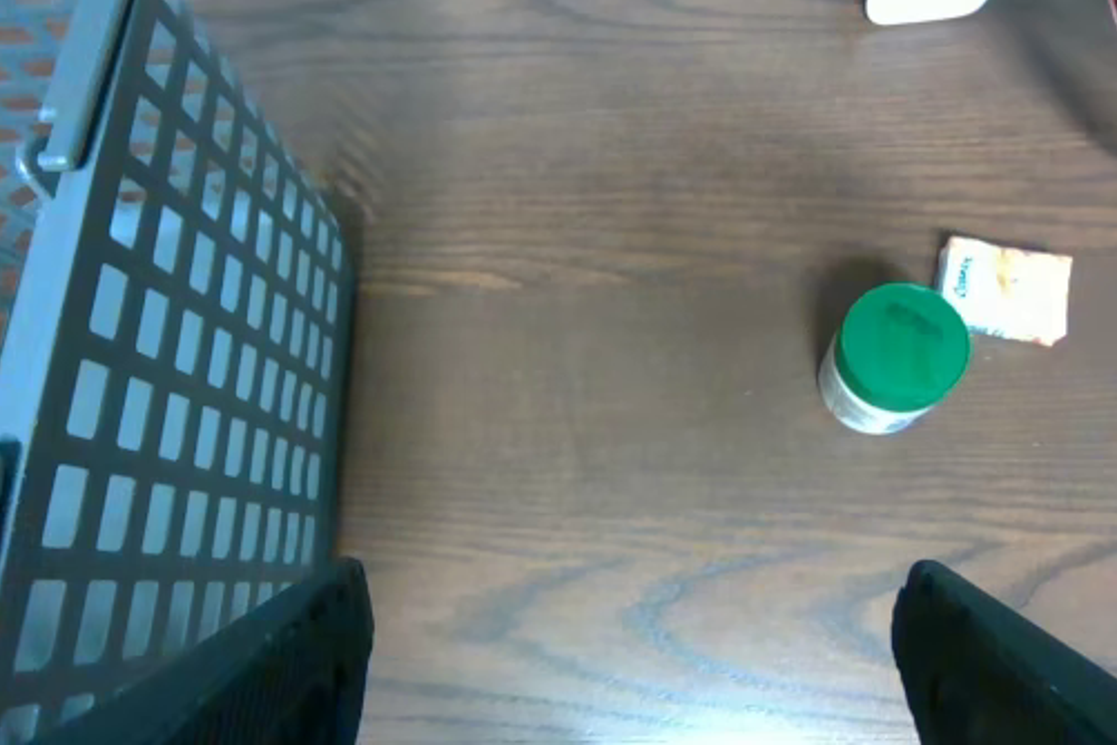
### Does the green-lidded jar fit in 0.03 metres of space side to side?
no

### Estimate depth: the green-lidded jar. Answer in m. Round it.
0.37

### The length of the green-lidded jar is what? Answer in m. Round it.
0.09

